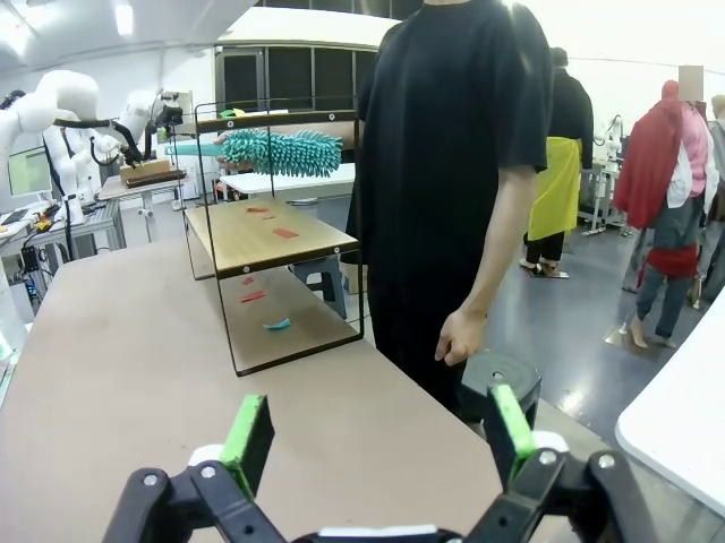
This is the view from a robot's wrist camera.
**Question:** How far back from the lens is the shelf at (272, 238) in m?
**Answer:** 0.60

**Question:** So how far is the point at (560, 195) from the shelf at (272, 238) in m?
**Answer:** 2.53

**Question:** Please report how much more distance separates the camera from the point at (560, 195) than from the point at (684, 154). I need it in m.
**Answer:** 1.03

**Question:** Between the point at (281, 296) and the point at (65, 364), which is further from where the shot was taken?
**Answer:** point at (281, 296)

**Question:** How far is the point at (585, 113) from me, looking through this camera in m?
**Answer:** 2.40

